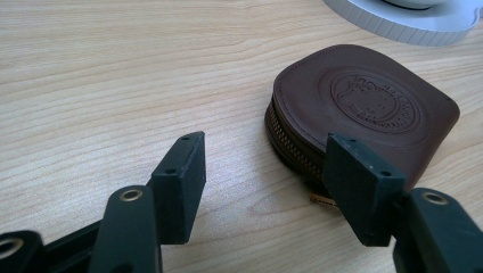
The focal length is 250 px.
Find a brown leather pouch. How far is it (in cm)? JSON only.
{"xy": [348, 93], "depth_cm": 13.5}
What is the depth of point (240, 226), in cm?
11.8
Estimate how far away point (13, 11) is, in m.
0.184
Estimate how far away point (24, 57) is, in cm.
16.0
